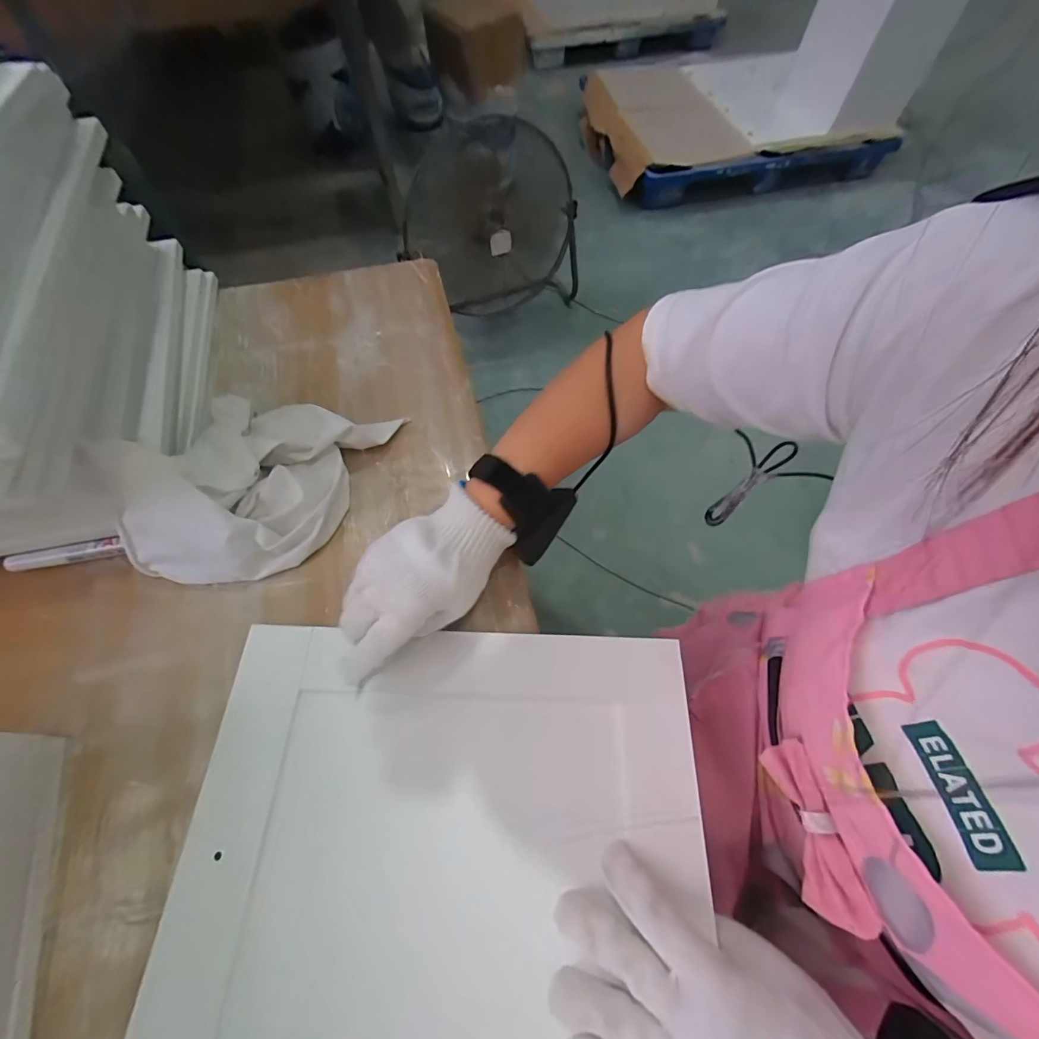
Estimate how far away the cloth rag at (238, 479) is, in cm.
39.3
